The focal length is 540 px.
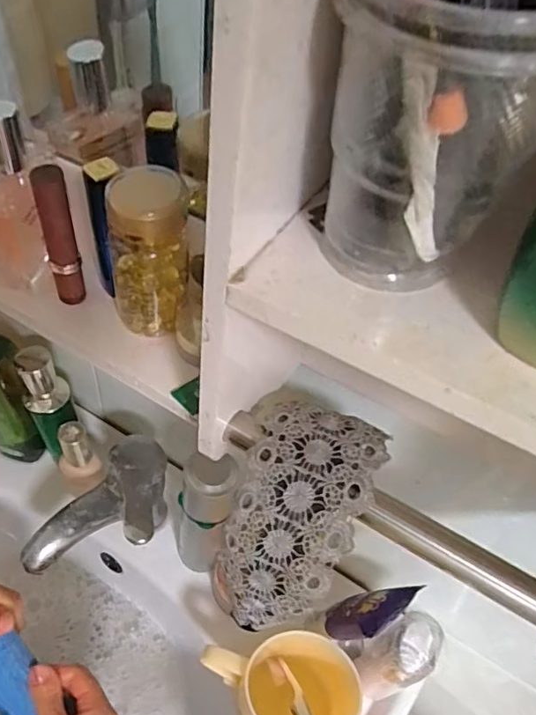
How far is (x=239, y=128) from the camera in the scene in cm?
17.1

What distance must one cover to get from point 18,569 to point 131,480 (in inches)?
9.95

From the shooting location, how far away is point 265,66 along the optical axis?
0.546ft

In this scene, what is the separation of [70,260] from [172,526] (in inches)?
11.86

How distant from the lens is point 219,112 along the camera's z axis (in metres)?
0.169

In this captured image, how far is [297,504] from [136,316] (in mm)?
158

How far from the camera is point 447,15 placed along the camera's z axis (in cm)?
14.7

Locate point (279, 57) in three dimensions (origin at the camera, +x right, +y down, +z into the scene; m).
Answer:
(-0.001, -0.074, 0.171)

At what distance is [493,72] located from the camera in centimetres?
15.4

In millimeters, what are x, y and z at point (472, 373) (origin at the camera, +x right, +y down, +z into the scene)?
(61, 10, 191)

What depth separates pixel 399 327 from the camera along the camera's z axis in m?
0.201

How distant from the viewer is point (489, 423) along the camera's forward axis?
0.602ft

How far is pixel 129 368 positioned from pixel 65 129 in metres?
0.167

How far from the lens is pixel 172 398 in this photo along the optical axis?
322mm

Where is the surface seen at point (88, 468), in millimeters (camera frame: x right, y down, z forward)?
(-178, 113, 494)

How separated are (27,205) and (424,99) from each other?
26.1 cm

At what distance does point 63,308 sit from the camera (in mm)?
356

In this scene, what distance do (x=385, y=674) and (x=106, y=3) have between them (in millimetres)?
772
